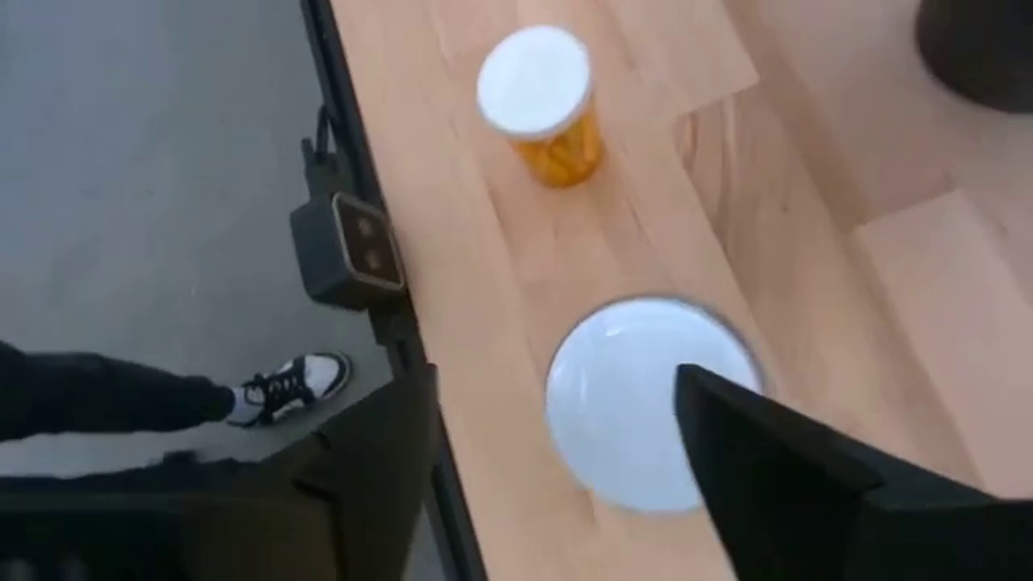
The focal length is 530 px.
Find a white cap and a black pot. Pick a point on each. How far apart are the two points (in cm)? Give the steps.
White cap: at (536, 70), depth ≈ 20.1 cm
Black pot: at (974, 31), depth ≈ 18.4 cm
Gap across the image ≈ 15.4 cm
Depth gap = 20.1 − 18.4 = 1.7 cm
Straight-line distance = √(gap across the image² + depth gap²) = √(15.4² + 1.7²) = 15.5 cm
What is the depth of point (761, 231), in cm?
23.0
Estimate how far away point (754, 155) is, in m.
0.236
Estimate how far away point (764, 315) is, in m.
0.224
